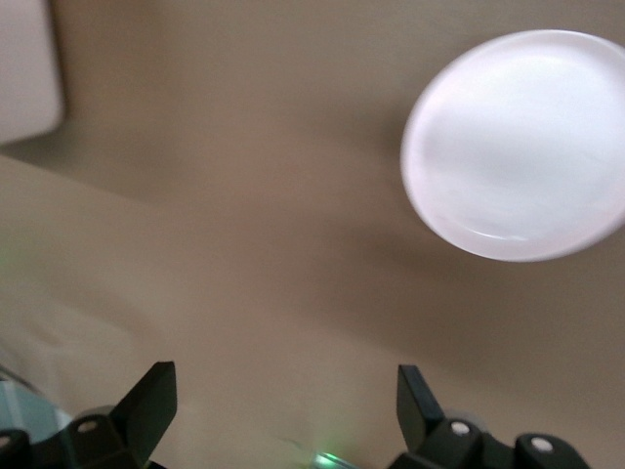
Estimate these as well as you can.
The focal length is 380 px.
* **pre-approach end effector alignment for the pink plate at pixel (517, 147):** right by 7.2 in; up by 4.6 in
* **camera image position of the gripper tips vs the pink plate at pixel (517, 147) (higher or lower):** lower
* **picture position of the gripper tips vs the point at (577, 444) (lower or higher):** higher
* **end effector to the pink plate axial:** 6.5 in
